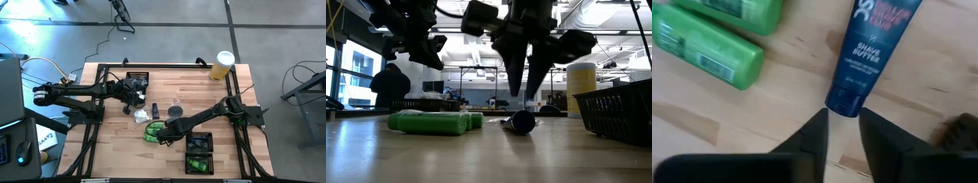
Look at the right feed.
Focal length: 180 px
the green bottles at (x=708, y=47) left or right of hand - Left.
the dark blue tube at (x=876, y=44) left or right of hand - Right.
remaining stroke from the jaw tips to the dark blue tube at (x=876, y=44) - 2.6 cm.
